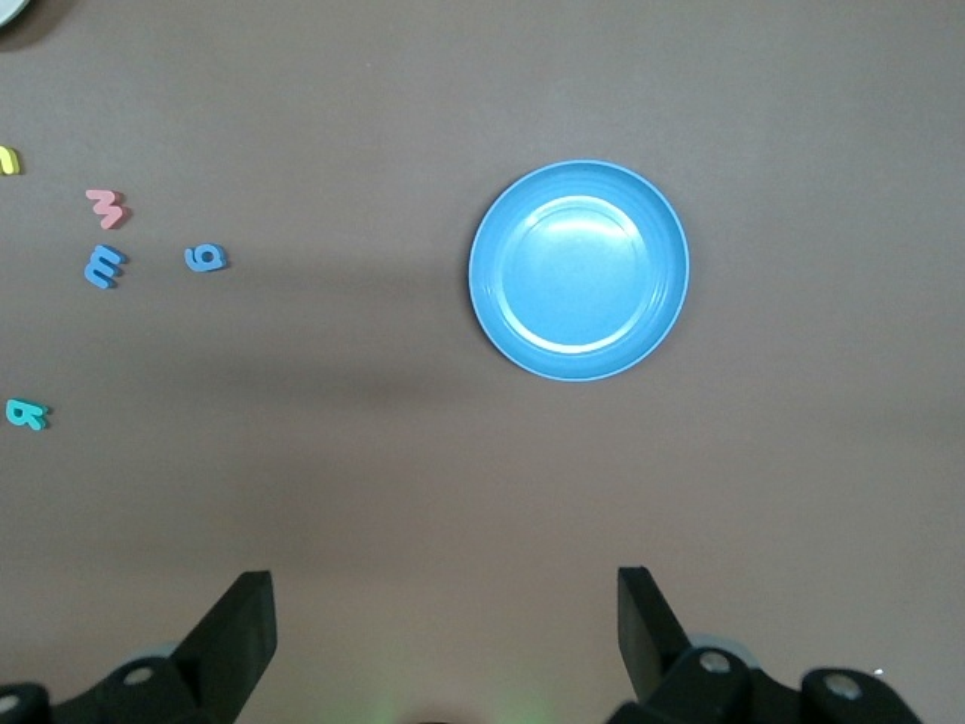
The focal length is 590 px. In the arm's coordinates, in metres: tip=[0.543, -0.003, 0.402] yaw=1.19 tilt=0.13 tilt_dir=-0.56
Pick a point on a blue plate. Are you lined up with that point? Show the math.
Blue plate: pixel (579, 270)
Where the gripper would land: (479, 324)
Gap right in the picture ≈ 0.094 m
Gap up in the picture ≈ 0.050 m
Picture right, in the arm's axes = (cos(yaw), sin(yaw)) = (cos(1.19), sin(1.19)) = (0.372, 0.928)
Picture up, in the arm's axes = (-sin(yaw), cos(yaw)) = (-0.928, 0.372)
Move = gap right × picture right + gap up × picture up = 0.094 × (0.372, 0.928) + 0.050 × (-0.928, 0.372) = (-0.011, 0.106) m
Target = tip + move = (0.543, -0.003) + (-0.011, 0.106) = (0.532, 0.103) m
Distance to move = √((-0.011)² + 0.106²) = 0.107 m
Lined up (within 0.02 m)? 0.107 ≥ 0.02, so no
